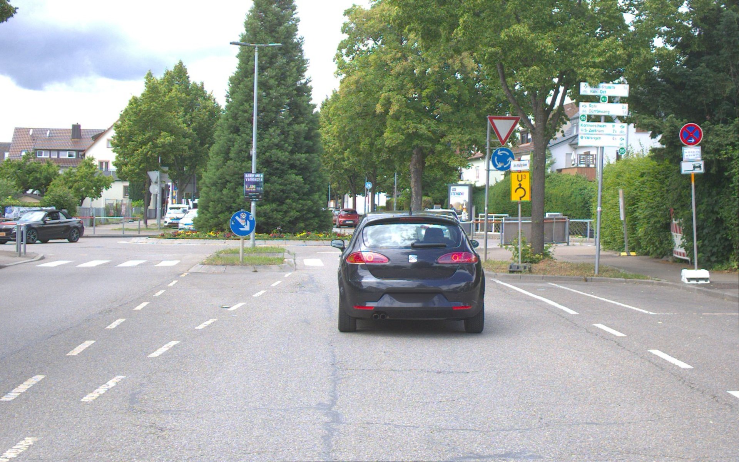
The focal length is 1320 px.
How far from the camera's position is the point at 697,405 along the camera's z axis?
10347 mm

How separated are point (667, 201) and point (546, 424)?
24.7 meters

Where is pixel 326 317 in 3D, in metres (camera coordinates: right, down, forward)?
(-0.55, 1.24, 17.99)

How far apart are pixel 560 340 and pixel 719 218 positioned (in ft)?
47.7

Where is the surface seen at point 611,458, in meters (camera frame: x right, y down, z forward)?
(1.51, 1.43, 8.17)

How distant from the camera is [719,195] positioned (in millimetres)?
28727

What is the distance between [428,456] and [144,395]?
3262 millimetres

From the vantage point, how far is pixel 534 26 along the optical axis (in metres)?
27.0

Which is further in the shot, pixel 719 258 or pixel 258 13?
pixel 258 13

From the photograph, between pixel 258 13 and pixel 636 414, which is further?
pixel 258 13

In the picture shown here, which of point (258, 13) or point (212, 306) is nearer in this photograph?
point (212, 306)

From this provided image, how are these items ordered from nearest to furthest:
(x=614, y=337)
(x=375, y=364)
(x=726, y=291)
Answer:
(x=375, y=364) → (x=614, y=337) → (x=726, y=291)

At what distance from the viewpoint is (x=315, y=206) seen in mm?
53393

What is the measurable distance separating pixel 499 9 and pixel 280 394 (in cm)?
1763

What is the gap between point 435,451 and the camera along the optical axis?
8.36m

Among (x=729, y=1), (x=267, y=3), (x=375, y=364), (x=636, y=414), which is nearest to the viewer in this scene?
(x=636, y=414)

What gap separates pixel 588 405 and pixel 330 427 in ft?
7.81

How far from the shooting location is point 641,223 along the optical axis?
3618cm

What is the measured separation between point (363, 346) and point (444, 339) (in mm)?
1223

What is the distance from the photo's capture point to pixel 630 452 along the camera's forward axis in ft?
27.7

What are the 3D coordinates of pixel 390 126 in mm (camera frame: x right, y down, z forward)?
(1346, -5694, 75727)

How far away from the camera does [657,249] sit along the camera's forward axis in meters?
35.8

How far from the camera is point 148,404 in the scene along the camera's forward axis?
10167 mm
